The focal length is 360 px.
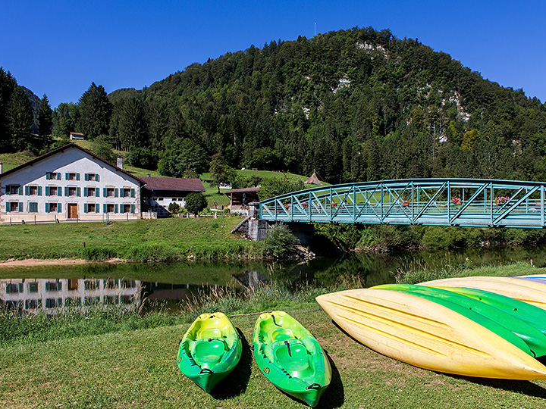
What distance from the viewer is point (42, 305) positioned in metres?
15.8

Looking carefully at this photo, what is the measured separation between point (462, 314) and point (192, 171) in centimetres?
6308

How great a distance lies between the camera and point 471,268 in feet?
71.3

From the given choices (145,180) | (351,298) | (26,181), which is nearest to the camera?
(351,298)

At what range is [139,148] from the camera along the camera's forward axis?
246ft

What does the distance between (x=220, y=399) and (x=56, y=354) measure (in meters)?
4.19

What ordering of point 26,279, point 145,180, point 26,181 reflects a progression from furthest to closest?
point 145,180, point 26,181, point 26,279

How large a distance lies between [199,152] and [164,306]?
201 ft

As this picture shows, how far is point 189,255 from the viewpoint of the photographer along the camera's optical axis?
95.7 ft

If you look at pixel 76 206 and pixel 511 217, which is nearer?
pixel 511 217

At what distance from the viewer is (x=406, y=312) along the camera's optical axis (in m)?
7.16

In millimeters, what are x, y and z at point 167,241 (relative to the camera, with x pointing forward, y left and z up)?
(31524, 9190, -3203)

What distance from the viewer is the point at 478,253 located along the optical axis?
34222 mm

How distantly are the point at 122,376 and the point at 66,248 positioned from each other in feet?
79.4

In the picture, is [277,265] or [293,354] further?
[277,265]

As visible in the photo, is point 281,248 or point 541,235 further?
point 541,235

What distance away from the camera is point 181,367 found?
6.21 m

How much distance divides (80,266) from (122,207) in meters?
16.9

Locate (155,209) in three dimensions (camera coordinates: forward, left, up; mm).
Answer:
(48118, 15527, -662)

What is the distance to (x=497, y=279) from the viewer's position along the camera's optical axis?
10.2 metres

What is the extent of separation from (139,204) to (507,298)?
131 ft

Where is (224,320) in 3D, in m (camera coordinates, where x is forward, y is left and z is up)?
(8.16, 1.10, -2.63)

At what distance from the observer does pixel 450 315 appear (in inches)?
262
